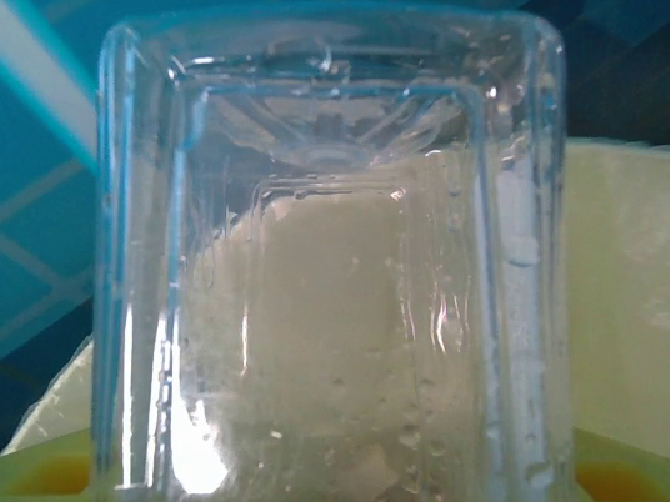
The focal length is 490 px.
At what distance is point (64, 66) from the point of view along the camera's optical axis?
0.411 ft

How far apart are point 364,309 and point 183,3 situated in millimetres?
111

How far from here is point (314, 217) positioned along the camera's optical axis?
64mm

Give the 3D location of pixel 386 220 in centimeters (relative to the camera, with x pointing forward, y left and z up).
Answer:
(6.5, -0.7, 0.4)

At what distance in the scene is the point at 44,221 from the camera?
0.147 meters

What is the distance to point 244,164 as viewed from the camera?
63 mm

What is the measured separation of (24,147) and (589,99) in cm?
25.4

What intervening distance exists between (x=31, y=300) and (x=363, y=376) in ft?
0.476

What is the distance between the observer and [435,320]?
0.206ft

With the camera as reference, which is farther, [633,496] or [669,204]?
[669,204]

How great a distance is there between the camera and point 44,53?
0.398ft

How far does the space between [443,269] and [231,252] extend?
0.028m

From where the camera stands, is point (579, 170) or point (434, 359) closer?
point (434, 359)

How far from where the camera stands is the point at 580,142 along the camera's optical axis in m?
0.135

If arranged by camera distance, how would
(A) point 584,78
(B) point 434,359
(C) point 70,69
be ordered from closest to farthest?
(B) point 434,359 < (C) point 70,69 < (A) point 584,78

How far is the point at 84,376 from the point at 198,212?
107 mm

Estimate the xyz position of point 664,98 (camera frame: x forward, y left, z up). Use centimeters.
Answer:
(29.1, -19.8, 9.2)

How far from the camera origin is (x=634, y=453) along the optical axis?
6.9 centimetres

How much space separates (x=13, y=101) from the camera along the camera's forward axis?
0.125 m

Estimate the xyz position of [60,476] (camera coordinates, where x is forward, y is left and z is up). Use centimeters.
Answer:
(7.1, 4.1, -3.3)

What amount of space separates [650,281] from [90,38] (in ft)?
0.575

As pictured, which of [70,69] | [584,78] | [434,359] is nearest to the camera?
[434,359]

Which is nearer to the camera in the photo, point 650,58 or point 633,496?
point 633,496
